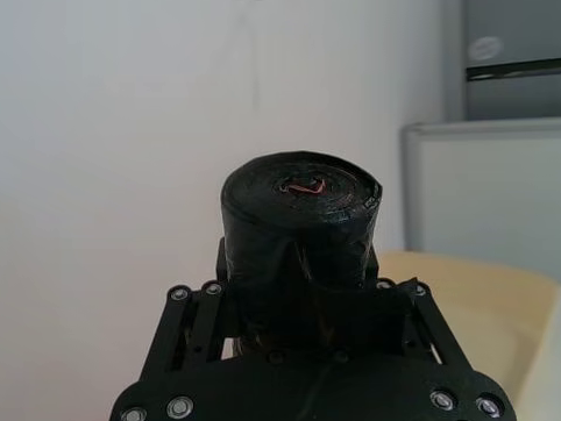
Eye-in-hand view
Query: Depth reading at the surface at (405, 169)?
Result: 90.4 cm
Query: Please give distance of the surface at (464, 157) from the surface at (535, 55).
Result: 37.5 cm
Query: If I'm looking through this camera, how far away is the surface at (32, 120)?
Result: 36.2 cm
